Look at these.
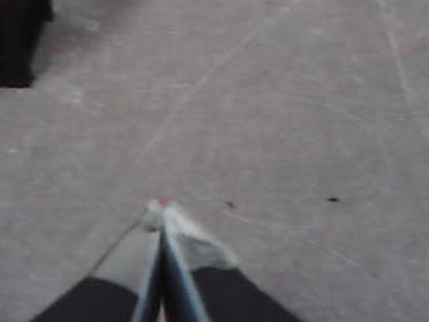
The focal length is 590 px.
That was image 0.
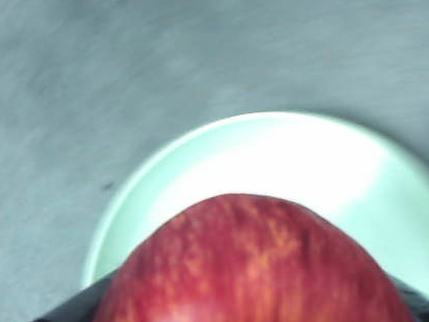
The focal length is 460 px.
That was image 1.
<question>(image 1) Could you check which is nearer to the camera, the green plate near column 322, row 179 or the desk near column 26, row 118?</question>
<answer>The green plate.</answer>
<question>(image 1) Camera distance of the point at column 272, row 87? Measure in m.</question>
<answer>Roughly 0.271 meters.</answer>
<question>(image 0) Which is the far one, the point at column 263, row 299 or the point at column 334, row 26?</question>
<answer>The point at column 334, row 26.</answer>
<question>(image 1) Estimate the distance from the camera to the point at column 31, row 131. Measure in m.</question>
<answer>Roughly 0.302 meters.</answer>
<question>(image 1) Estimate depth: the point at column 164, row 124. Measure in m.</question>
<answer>Roughly 0.282 meters.</answer>
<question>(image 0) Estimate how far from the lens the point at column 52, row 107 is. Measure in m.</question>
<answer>Roughly 0.380 meters.</answer>
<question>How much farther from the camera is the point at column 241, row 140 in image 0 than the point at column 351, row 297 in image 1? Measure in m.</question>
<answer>0.272 meters.</answer>
